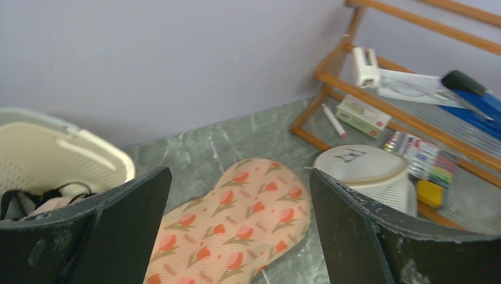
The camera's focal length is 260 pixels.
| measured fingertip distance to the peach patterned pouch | 0.299 metres |
